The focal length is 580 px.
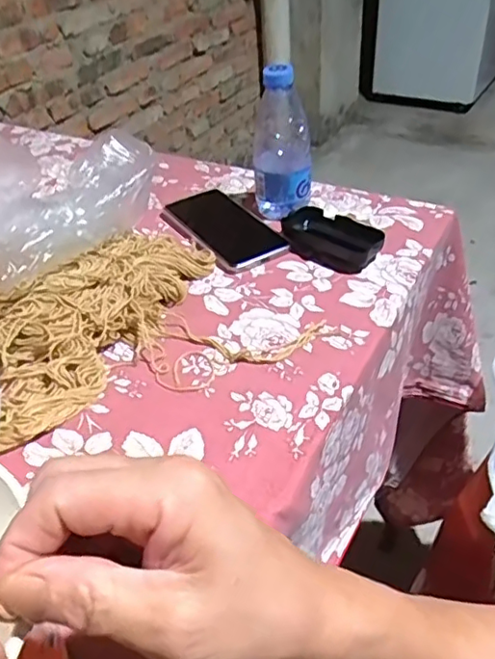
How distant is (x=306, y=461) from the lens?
0.416 m

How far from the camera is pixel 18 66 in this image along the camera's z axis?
4.787ft

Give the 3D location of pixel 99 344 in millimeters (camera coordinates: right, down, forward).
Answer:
(-130, 13, 516)

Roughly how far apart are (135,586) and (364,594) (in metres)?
0.099

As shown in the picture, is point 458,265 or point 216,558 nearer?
point 216,558

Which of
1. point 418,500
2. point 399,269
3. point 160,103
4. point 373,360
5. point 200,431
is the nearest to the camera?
point 200,431

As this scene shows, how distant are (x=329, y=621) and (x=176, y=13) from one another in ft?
7.043

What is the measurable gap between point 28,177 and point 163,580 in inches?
22.25

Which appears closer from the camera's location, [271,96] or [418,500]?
[271,96]

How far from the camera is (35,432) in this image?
44.5cm

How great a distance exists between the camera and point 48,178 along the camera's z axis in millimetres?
811

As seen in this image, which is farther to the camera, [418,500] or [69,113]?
[69,113]

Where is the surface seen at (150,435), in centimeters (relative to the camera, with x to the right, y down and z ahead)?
(-7.3, 8.1, 44.5)

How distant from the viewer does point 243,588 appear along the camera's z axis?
0.639 ft

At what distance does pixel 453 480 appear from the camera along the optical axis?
3.246 feet

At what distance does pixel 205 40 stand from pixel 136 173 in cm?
190.9

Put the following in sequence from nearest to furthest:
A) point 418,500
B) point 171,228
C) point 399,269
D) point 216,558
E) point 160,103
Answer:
1. point 216,558
2. point 399,269
3. point 171,228
4. point 418,500
5. point 160,103

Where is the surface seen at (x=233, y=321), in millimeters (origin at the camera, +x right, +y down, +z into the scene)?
(-13, -8, 544)

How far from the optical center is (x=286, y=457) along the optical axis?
1.380 feet

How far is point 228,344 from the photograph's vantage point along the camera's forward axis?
520 mm

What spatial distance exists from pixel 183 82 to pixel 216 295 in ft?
5.781

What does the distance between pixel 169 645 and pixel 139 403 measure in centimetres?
29.6

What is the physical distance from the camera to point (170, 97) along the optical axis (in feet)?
6.703
